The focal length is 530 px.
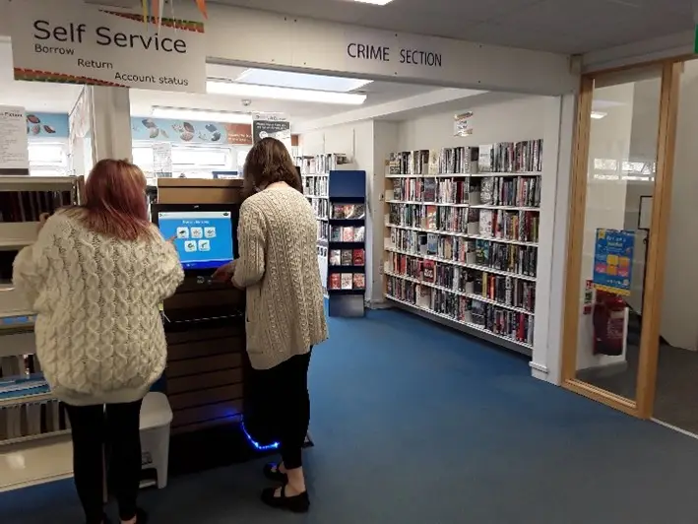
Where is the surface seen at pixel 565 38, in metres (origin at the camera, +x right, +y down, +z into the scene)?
(1.41, -1.45, 3.46)

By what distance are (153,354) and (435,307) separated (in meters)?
4.26

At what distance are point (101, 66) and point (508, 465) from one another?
292cm

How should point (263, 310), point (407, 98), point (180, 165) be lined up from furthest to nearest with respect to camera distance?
1. point (180, 165)
2. point (407, 98)
3. point (263, 310)

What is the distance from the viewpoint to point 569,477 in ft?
9.32

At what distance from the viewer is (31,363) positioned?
2.67 meters

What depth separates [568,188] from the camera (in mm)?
3979

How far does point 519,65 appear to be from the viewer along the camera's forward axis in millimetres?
3709

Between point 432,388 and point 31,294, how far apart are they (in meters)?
2.93

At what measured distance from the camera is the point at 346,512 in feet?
8.21

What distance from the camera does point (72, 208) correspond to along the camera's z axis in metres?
1.92

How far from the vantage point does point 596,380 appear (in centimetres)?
410

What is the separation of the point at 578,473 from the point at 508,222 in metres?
2.53

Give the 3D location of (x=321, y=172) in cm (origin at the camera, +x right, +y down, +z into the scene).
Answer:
(-40, -129, 772)

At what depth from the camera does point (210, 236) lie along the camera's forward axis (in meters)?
2.81

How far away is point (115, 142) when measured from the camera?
2.68 m

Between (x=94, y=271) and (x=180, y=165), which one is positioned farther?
(x=180, y=165)

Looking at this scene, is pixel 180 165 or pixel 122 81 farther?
pixel 180 165

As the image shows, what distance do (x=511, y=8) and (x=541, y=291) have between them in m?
2.24

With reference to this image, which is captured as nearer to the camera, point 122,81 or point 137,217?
point 137,217

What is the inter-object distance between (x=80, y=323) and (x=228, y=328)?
46.6 inches

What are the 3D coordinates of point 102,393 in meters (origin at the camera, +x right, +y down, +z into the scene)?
(-0.90, 0.48, 1.94)

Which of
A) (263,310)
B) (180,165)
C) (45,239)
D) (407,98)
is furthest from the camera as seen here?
(180,165)
